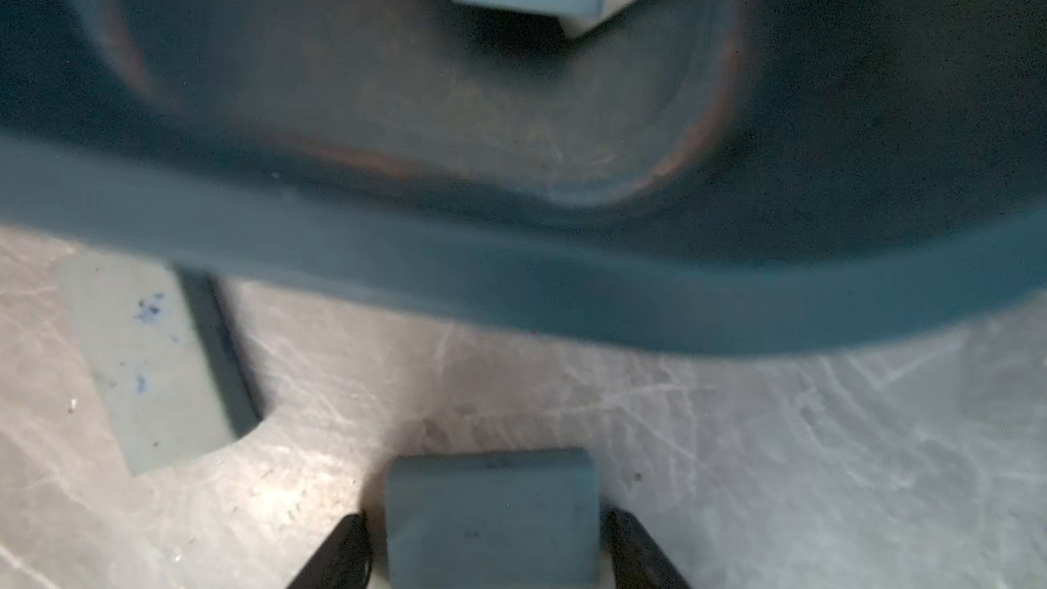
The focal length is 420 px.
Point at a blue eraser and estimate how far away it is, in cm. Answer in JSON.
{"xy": [492, 520], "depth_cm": 8.8}
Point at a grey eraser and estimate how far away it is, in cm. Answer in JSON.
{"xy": [145, 311], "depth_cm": 8.5}
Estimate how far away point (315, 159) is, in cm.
8.5
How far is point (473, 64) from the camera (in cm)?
8.6
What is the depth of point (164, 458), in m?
0.088
